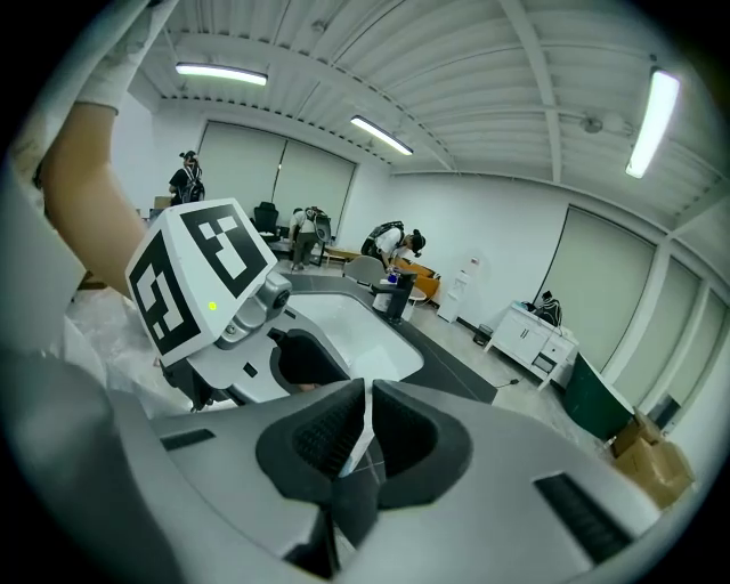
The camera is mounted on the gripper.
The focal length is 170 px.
Query: What's the distance between the surface at (x=309, y=256) and the surface at (x=275, y=349)? Tell me briefly.
Result: Around 3.34 meters, point to point.
Query: Give me the range from the camera to the surface at (x=335, y=216). Tell me briefly.
Result: 4.05 meters or so.
Query: For the surface at (x=275, y=349) and the surface at (x=391, y=169), which is farther from the camera? Tell me briefly.
Result: The surface at (x=391, y=169) is further.
Query: The surface at (x=396, y=201) nearer to the lens than the surface at (x=456, y=270)? (yes/no)
Result: no
Query: depth from camera for the surface at (x=261, y=146)
Tell me briefly.
Result: The surface at (x=261, y=146) sits about 2.59 meters away.
